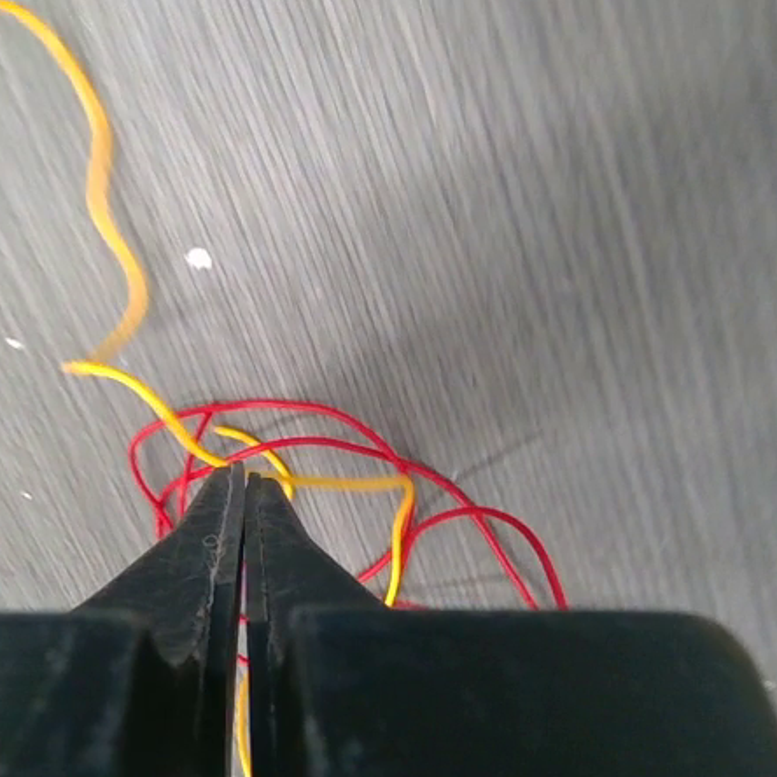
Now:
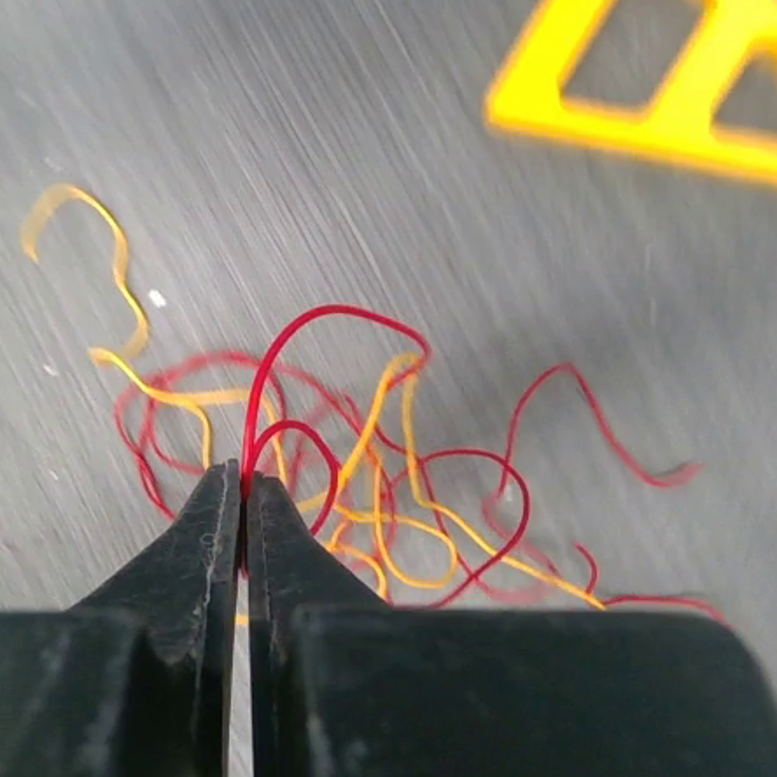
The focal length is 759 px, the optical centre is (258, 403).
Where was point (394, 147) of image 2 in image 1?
[761, 22]
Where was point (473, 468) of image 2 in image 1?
hidden
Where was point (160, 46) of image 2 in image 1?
out of view
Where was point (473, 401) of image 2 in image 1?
[748, 545]
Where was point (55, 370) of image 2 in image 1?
[21, 344]
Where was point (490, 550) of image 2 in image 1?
hidden
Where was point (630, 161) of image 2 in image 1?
out of view
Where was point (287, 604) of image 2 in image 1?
on the gripper
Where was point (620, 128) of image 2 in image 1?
out of view
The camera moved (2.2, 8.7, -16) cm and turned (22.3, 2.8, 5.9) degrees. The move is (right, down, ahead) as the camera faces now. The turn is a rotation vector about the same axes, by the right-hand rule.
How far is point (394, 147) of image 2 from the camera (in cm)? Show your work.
Match in image 1: (761, 22)
Lens distortion: small
Without the rotation = (761, 22) rotated by (-22.3, -2.8, -5.9) degrees = (635, 311)
Parallax in x = 635 − 394 = 241 px
Pixels from centre = 635 − 258 = 377 px
Depth = (focal length × move right − pixels from centre × move ahead) ÷ parallax = (759 × 2.2 − 377 × (-16)) ÷ 241 = (1669.8 − (-6032)) ÷ 241 = 7701.8 ÷ 241 = 32.0 cm
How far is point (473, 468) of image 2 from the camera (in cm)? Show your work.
Match in image 1: hidden, so can't triangulate
Depth by eye ≈ 31.8 cm
